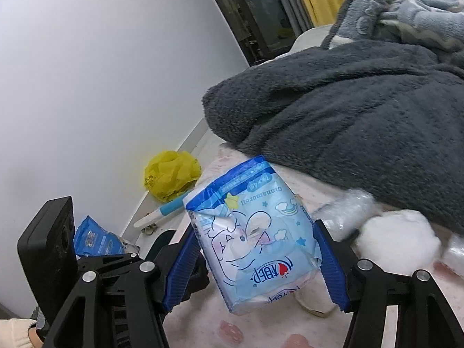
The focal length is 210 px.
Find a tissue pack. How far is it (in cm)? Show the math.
Pixel: (253, 239)
Edges: (204, 256), (306, 210)
Span in pixels = √((306 - 204)² + (256 - 210)²) = 112 px
Real span ≈ 5.7 cm
Distance = focal length × real span / span in pixels = 210 × 5.7 / 112 = 10.7 cm
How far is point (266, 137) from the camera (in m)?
0.287
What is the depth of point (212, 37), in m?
1.748
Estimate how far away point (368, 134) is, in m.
0.186
